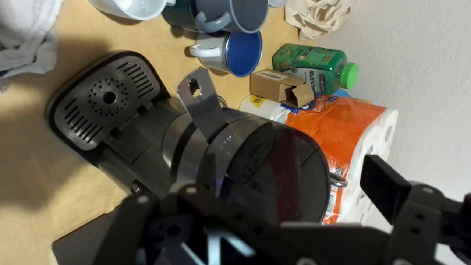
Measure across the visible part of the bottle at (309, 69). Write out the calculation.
Real size: about 20.3 cm
Edge pixels: (272, 64), (357, 76)
Size in pixels = sqrt((357 - 272)^2 + (76 - 64)^2) = 86 px
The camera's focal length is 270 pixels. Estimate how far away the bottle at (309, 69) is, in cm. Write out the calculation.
Depth = focal length * real size / size in pixels = 270 * 20.3 / 86 = 63.7 cm
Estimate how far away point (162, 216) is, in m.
0.110
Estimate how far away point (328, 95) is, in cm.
63.9
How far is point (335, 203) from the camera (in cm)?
53.7
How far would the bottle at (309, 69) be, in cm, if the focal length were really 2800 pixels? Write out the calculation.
Depth = focal length * real size / size in pixels = 2800 * 20.3 / 86 = 660.9 cm
